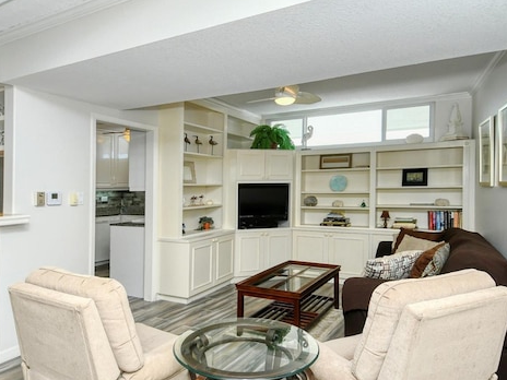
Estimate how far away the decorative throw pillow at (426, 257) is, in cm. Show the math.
Opposite edges: (408, 277), (448, 244)
Actual size ≈ 39.0 cm
Size in pixels = √((448 − 408)² + (277 − 244)²) = 52 px
Focal length ≈ 380 px
Distance from the camera = focal length × actual size ÷ size in pixels = 380 × 39.0 ÷ 52 = 285.0 cm
